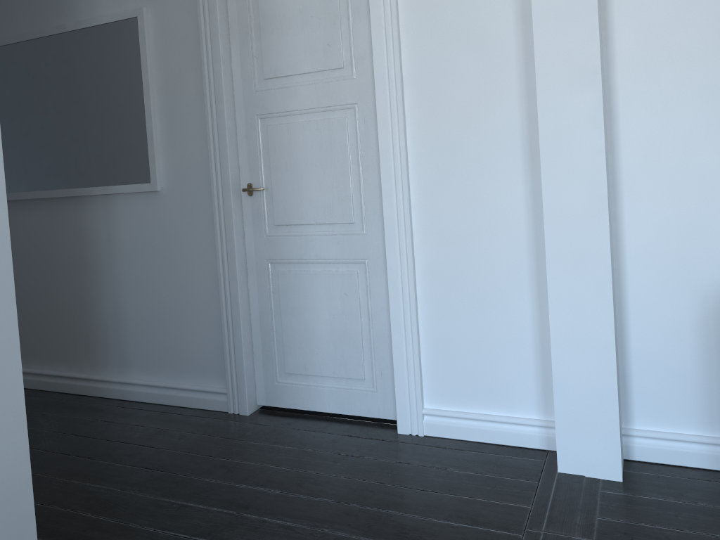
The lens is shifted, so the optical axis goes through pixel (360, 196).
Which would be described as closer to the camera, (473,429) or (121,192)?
(473,429)

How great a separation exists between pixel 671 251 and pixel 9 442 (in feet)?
7.34

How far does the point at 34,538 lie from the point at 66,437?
4.45ft

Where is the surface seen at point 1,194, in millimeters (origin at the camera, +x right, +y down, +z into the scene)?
(-974, -5, 1683)

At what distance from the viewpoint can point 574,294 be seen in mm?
2254

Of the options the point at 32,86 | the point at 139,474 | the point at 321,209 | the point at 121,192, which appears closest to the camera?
the point at 139,474

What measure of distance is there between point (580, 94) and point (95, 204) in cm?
262

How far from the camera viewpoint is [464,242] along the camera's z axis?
2614 mm

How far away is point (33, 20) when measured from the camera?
3.57 metres

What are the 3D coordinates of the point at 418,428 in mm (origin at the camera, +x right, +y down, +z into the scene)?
(255, 1023, 2725)

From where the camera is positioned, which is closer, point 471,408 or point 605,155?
point 605,155

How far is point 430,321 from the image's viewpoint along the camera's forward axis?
8.85 feet

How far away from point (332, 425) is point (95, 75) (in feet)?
7.30

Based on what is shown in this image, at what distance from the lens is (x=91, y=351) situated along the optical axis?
11.6 feet

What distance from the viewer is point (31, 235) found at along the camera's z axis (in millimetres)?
3688

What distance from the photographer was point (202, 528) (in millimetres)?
2112

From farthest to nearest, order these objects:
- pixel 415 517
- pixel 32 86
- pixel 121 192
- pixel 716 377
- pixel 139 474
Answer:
pixel 32 86
pixel 121 192
pixel 139 474
pixel 716 377
pixel 415 517

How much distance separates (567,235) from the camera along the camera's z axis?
2.25 m

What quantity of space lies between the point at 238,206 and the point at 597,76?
69.8 inches

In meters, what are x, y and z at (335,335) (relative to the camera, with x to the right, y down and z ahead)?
(-0.12, 0.67, 2.95)

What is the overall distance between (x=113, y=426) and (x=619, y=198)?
2.58 metres

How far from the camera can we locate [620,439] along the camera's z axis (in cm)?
224

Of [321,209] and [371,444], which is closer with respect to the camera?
[371,444]
